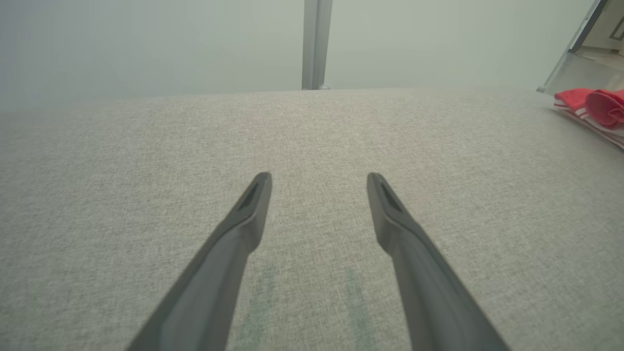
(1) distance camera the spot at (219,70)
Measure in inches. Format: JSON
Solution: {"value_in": 23.5}
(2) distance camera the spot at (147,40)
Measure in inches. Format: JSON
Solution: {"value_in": 20.2}
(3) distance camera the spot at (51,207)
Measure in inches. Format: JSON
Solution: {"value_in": 6.2}
